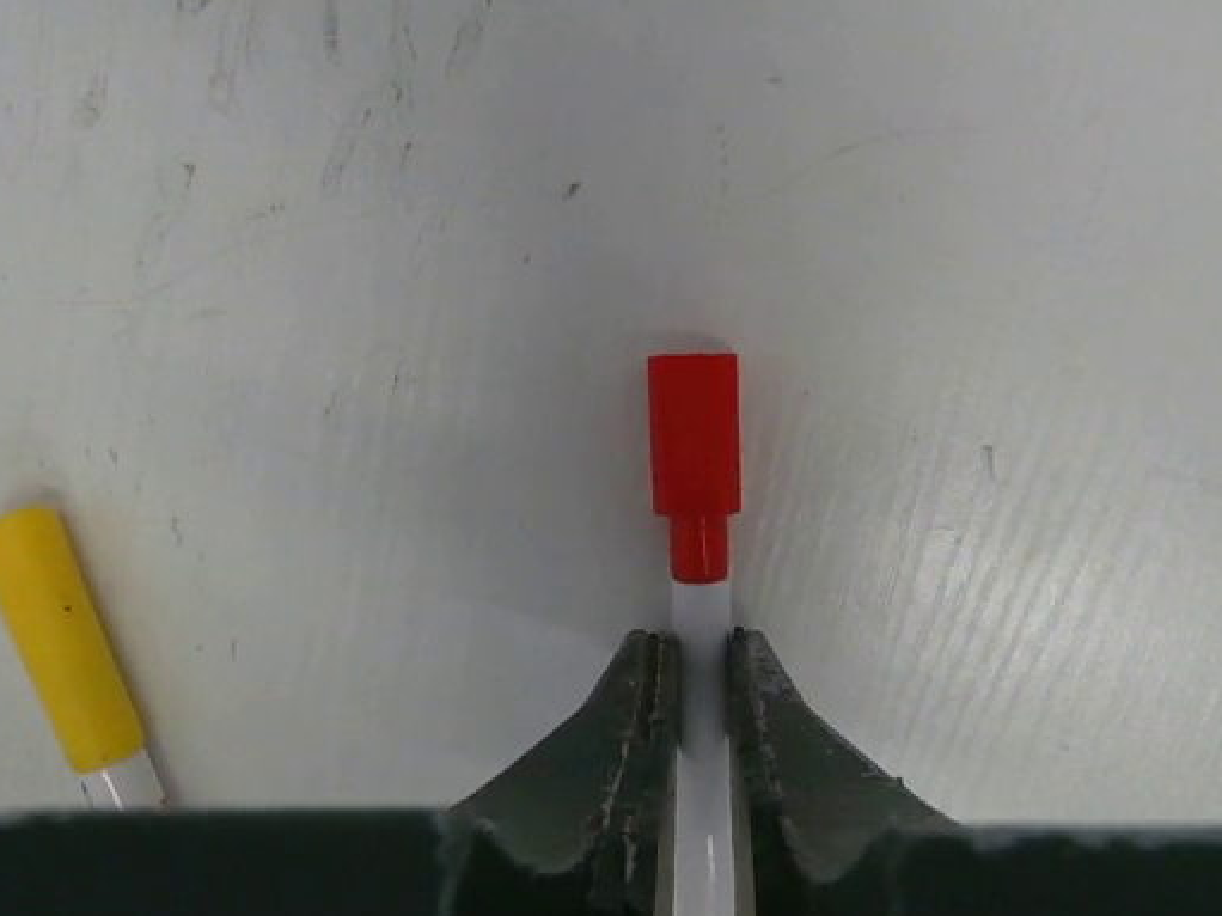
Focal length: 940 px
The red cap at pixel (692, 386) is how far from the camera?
Approx. 0.128m
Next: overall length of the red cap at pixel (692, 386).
Approx. 0.033m
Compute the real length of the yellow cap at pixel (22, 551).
Approx. 0.042m
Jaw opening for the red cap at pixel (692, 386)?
Approx. 0.012m
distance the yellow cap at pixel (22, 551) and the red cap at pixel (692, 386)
Approx. 0.106m
